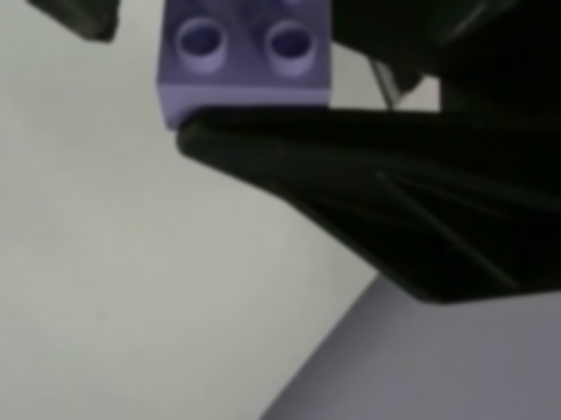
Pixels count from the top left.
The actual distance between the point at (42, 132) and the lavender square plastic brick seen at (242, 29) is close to 32.3 cm.
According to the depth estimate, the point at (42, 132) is 43.2 cm from the camera.
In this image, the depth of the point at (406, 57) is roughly 18.6 cm.
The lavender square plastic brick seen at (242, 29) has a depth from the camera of 13.7 cm.
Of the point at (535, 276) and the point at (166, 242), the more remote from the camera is the point at (166, 242).
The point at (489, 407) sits 65.6 cm from the camera.
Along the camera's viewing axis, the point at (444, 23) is 13.6 cm out.
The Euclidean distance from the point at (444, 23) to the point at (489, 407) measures 57.7 cm.
